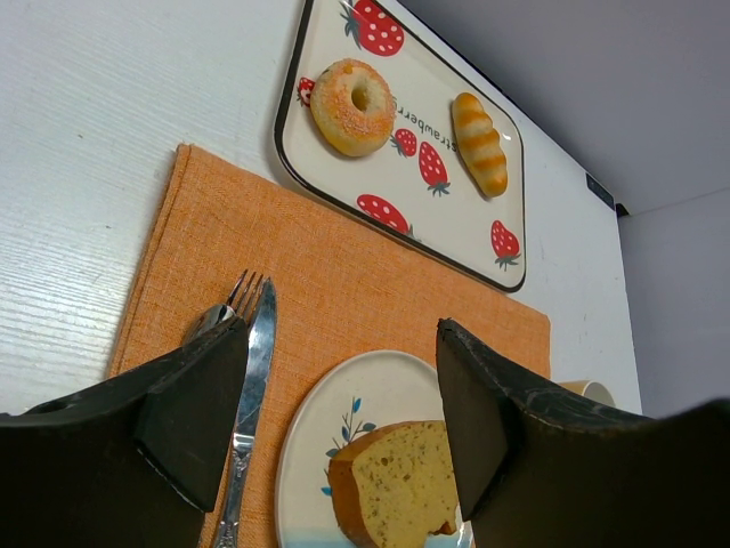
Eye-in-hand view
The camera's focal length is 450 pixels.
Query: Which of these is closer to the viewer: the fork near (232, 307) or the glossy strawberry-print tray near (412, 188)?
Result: The fork, by the look of it.
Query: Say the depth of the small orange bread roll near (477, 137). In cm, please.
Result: 52.2 centimeters.
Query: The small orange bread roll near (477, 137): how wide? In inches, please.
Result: Approximately 2.0 inches.
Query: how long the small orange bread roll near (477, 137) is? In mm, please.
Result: Best guess, 127 millimeters.
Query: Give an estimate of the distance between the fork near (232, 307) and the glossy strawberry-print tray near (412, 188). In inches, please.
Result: That's roughly 9.7 inches.
